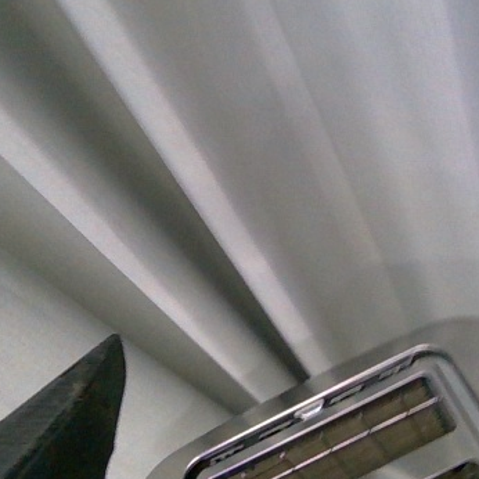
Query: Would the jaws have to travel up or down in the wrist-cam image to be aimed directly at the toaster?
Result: down
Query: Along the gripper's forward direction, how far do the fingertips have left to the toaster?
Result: 12 cm
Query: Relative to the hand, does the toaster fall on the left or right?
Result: right
